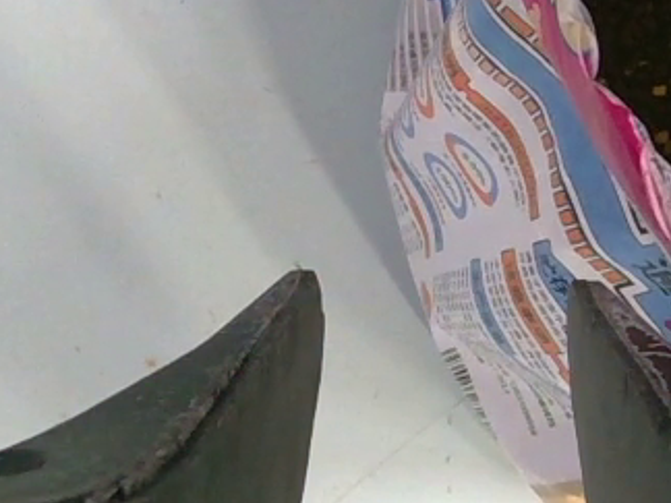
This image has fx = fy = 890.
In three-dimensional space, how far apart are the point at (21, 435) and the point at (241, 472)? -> Close to 40.5 cm.
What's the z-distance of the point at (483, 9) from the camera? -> I'd estimate 18.6 cm.
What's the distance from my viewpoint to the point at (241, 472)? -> Roughly 9.8 cm from the viewpoint.
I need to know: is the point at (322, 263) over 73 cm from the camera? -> No
